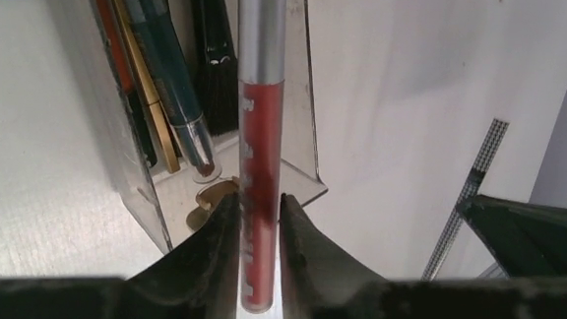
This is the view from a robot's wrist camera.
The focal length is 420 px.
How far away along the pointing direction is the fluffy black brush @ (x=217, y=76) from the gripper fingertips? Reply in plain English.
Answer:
Measured along the approach axis, the fingertips are short of the fluffy black brush @ (x=217, y=76) by 3.0 inches.
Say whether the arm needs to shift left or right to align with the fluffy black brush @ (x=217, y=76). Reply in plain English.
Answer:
From the hand's current position, the fluffy black brush @ (x=217, y=76) is to the left.
